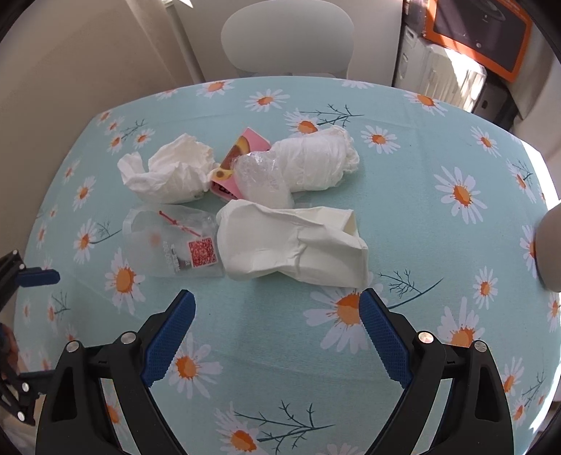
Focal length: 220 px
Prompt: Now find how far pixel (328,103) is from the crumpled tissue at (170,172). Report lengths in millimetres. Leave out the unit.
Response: 193

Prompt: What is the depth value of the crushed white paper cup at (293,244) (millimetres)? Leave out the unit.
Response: 129

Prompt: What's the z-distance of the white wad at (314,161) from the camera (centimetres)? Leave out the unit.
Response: 15.0

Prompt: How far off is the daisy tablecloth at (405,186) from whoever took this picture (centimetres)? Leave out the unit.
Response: 17.4

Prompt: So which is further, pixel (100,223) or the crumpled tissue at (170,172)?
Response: pixel (100,223)

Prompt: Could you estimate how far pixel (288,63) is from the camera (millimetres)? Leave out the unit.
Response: 554

